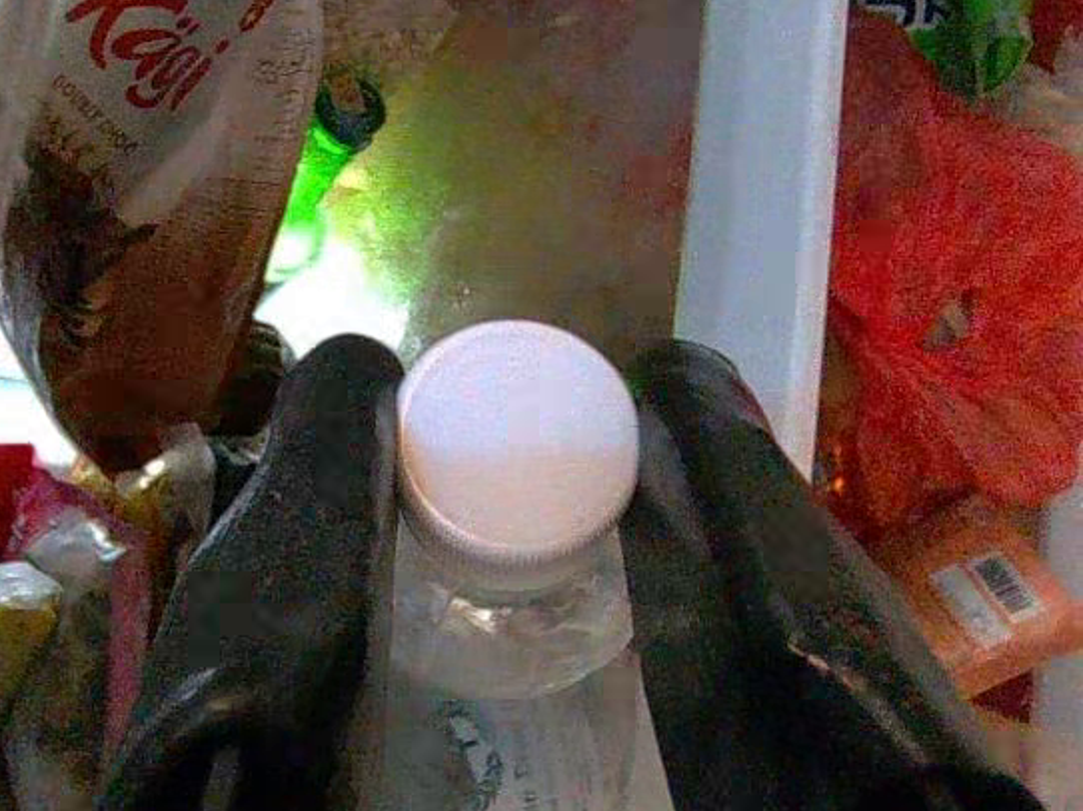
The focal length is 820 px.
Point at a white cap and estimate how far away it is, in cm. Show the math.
Position in the image: (516, 416)
Edges: (518, 322), (518, 588)
Size in pixels = 588 - 322 = 266 px
Real size ~ 2.8 cm
Distance from the camera = focal length * real size / size in pixels = 820 * 2.8 / 266 = 8.6 cm
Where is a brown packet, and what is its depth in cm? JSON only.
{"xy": [992, 608], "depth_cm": 27.6}
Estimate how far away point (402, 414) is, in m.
0.085
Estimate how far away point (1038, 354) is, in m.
0.273
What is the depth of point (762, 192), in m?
0.166
